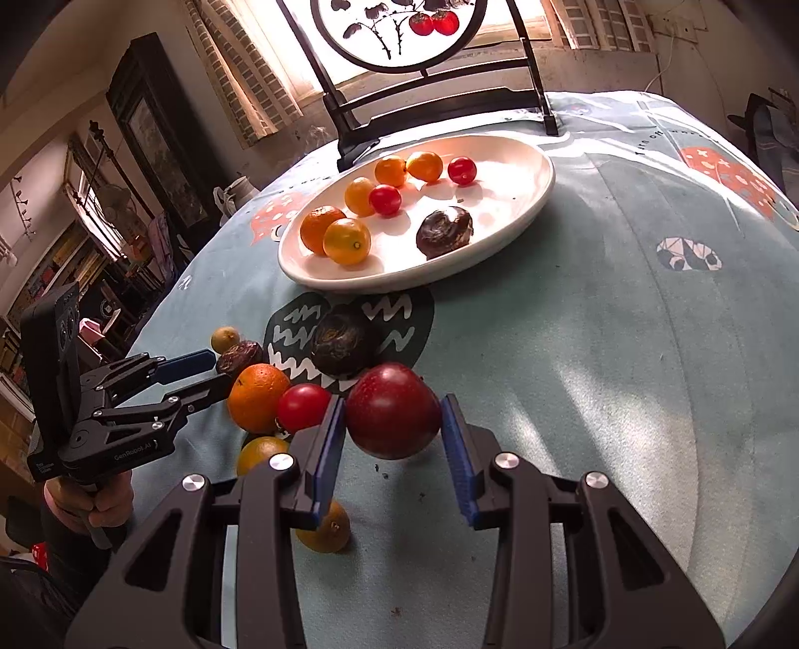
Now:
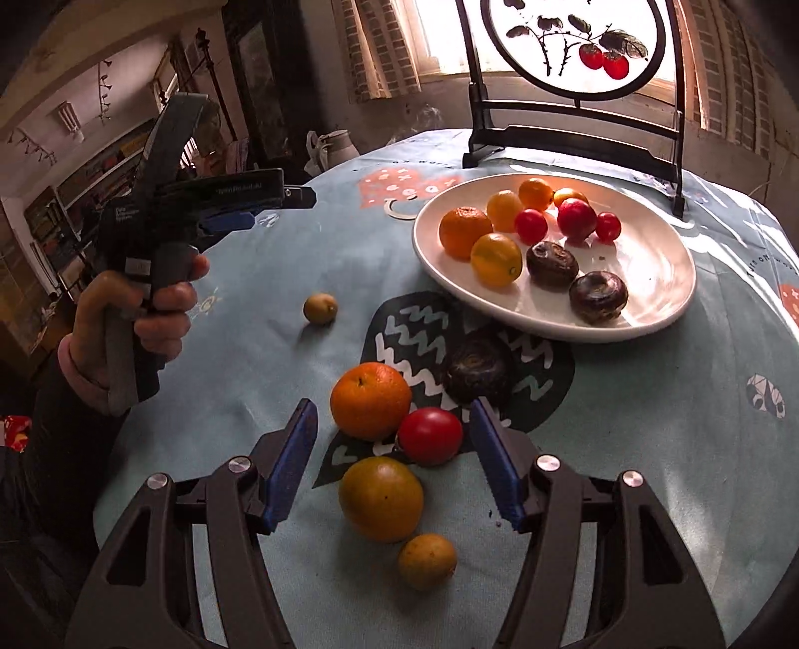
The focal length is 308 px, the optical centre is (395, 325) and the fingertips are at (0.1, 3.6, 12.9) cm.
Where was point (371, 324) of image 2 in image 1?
[265, 338]
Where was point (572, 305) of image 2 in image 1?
[423, 252]
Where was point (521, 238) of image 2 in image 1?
[380, 215]
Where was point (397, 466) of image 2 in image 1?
[276, 442]
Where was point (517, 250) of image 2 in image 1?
[359, 225]
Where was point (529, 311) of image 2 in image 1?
[380, 273]
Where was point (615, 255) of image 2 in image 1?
[479, 193]
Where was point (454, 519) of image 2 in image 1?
[346, 481]
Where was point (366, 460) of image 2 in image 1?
[250, 444]
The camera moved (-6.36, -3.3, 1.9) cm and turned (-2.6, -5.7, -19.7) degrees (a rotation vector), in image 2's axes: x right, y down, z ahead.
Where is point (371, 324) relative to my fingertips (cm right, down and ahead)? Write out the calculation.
Same point in image 1: (265, 338)
Lens distortion: too large to triangulate
Estimated depth ≈ 23.2 cm
Right of the camera = (x − centre x) × depth / focal length = (371 − 395) × 23.2 / 308 = -1.8 cm
Down from the camera = (y − centre y) × depth / focal length = (324 − 325) × 23.2 / 308 = -0.1 cm
From the fingertips = (right, down, depth) − fingertips = (-1.8, -0.1, 23.2) − (0.1, 3.6, 12.9) = (-1.9, -3.7, 10.3) cm
Would the fingertips close on that exact spot? no
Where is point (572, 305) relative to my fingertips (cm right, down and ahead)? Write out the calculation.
Same point in image 1: (423, 252)
Lens distortion: too large to triangulate
Estimated depth ≈ 18.4 cm
Right of the camera ≈ 12.0 cm
Down from the camera ≈ -1.3 cm
From the fingertips = (right, down, depth) − fingertips = (12.0, -1.3, 18.4) − (0.1, 3.6, 12.9) = (11.9, -4.9, 5.5) cm
Would the fingertips close on that exact spot? no
